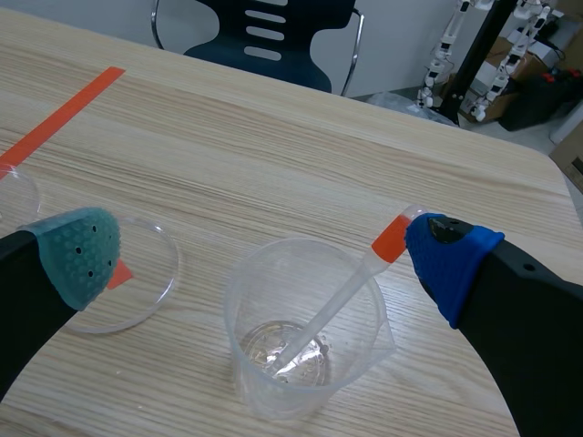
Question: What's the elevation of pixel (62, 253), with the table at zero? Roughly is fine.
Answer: 166 millimetres

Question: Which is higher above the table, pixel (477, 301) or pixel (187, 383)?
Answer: pixel (477, 301)

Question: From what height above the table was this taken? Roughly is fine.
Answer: 246 millimetres

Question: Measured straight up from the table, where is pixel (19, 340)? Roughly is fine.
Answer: 159 millimetres

